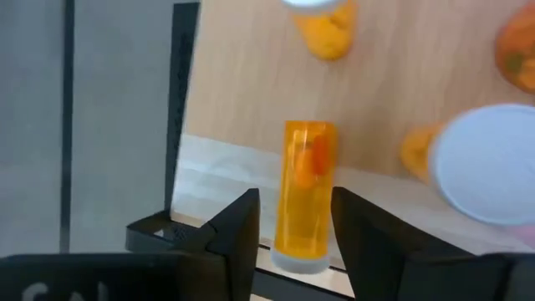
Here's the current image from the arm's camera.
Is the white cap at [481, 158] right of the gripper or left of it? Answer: Pretty sure it's right.
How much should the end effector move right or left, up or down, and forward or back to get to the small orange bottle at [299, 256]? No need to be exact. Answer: It's 0 cm to the right, 2 cm down and 1 cm back.
